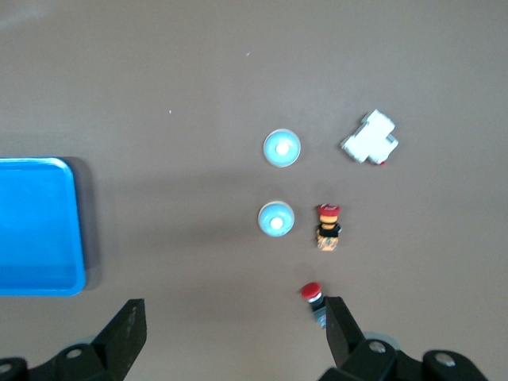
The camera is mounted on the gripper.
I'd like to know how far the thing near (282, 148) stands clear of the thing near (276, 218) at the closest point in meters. ~0.06 metres.
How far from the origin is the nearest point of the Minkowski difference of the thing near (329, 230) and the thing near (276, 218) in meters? ~0.04 metres.
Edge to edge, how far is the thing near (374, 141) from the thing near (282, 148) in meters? ~0.06 metres.
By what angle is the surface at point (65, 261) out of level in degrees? ~1°.
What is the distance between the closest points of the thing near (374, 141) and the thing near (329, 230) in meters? ~0.08 metres.
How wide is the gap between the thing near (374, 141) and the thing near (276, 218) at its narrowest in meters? ~0.13 metres.
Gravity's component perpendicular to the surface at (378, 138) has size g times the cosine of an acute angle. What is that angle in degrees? ~2°.
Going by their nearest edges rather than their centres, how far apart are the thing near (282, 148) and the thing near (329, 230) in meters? ~0.09 metres.
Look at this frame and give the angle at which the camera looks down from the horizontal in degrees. ~80°.
